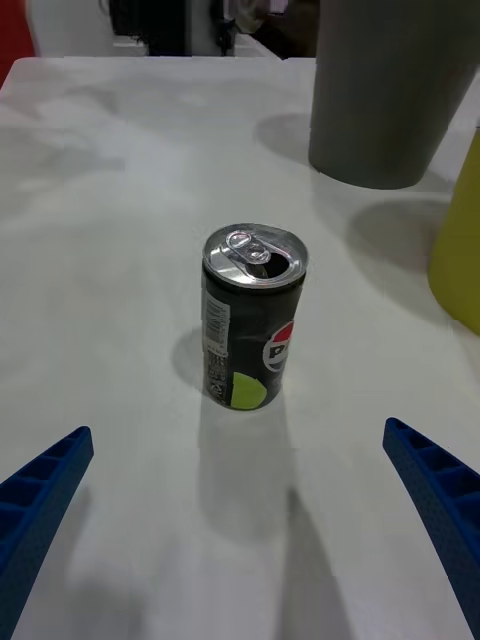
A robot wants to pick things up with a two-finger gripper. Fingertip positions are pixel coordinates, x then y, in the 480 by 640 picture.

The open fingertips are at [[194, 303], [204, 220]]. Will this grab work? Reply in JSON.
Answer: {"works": false, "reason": "finger_hits_object"}

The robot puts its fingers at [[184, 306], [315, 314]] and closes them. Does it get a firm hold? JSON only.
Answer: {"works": true}

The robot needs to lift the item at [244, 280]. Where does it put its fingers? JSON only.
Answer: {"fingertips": [[182, 290], [317, 307]]}

